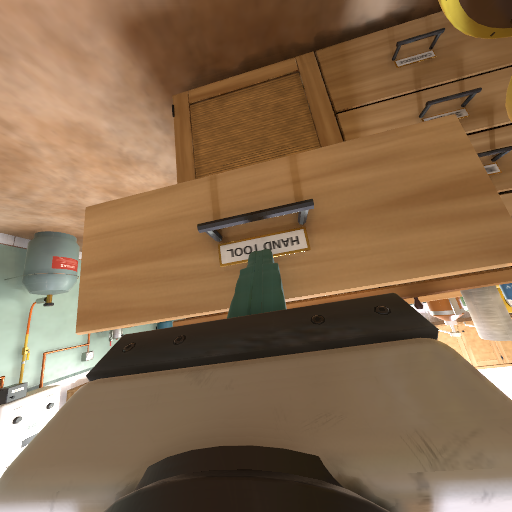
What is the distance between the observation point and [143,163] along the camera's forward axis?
105.7cm

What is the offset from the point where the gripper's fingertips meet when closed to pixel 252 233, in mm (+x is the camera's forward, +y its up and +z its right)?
(40, 32, -10)

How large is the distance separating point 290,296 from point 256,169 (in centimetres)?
16.3

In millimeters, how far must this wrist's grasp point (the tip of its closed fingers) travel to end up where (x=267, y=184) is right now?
108

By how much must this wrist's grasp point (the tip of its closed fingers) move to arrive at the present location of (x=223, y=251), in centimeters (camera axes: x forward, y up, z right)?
(3.9, 1.1, -4.4)

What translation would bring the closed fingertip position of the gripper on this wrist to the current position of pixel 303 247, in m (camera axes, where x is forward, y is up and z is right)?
(0.025, 0.015, 0.046)

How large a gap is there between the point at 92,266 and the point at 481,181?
459mm

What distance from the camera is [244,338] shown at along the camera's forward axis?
0.212ft

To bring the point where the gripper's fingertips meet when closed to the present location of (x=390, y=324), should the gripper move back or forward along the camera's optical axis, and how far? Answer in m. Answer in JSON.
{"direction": "back", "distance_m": 0.129}

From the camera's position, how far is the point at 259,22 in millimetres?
601

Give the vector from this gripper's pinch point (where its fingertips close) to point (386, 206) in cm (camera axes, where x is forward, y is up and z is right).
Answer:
(2.2, 5.9, 13.5)

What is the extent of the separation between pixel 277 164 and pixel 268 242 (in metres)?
0.10

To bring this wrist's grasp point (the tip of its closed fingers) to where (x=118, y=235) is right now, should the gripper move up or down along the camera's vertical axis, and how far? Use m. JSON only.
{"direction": "up", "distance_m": 0.033}

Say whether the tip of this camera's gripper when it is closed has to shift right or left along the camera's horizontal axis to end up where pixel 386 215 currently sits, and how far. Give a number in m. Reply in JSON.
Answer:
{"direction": "right", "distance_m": 0.133}

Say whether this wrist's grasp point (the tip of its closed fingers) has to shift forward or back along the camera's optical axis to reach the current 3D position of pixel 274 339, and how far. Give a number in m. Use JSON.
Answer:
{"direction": "back", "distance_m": 0.124}

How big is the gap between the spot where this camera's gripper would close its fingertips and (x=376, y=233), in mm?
126

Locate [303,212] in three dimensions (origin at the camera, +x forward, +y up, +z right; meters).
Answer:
(0.189, 0.043, 0.047)

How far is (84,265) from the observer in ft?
0.84

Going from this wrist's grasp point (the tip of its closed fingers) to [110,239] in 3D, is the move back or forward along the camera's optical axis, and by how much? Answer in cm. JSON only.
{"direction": "forward", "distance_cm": 7.2}

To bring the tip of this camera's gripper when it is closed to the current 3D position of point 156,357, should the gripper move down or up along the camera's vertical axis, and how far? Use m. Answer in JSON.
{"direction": "down", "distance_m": 0.029}
